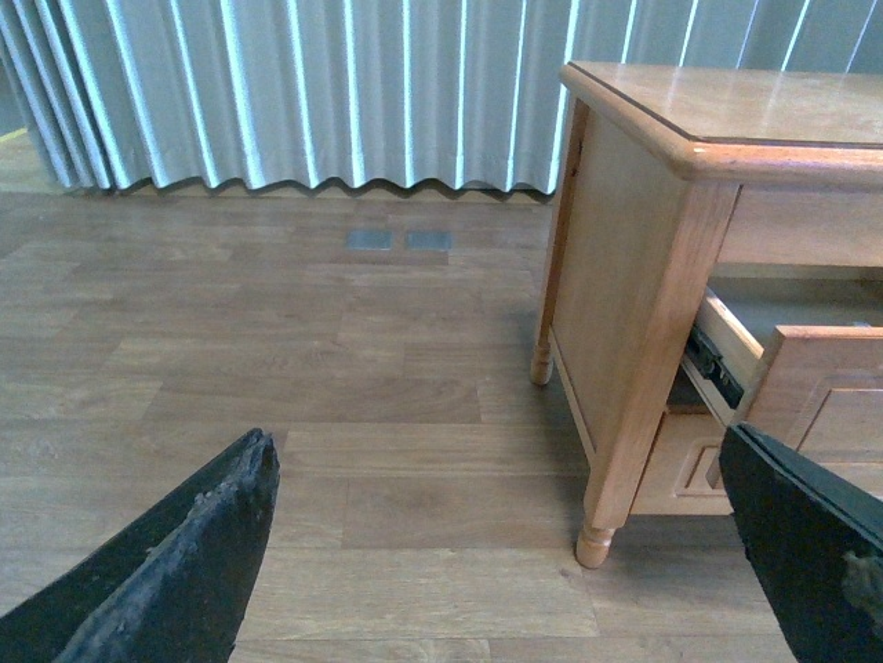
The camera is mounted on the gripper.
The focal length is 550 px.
the drawer at [814, 380] lateral offset from jaws: right: 0.237 m
camera depth of the drawer at [814, 380]: 0.361 m
